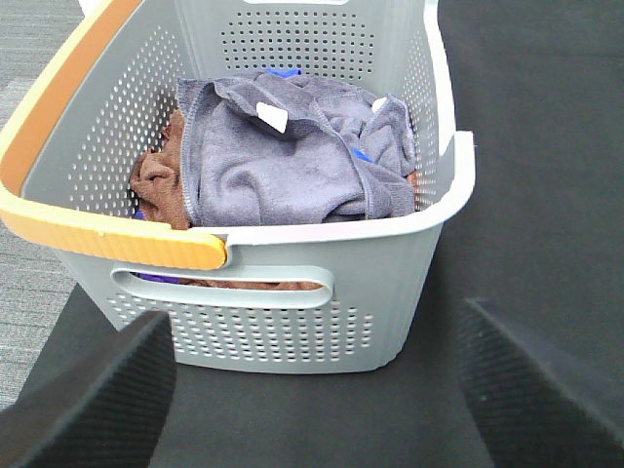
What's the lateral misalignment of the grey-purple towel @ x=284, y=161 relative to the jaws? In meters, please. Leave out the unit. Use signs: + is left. 0.019
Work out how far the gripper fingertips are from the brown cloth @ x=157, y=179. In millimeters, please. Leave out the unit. 320
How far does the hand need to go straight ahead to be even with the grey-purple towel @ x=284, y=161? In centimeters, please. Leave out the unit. 31.4
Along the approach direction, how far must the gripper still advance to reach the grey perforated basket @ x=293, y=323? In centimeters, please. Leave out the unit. 15.2
